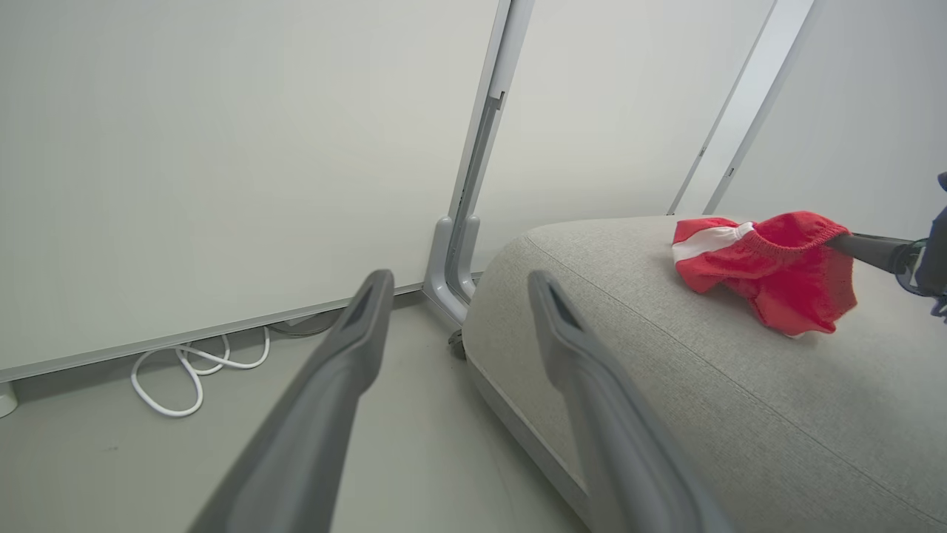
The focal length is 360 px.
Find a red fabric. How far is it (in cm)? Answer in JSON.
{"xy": [784, 271], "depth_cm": 34.8}
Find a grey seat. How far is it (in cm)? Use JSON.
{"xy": [803, 419], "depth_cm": 29.0}
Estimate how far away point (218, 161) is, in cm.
45.4
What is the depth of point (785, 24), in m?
1.085
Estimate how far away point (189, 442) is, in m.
0.473
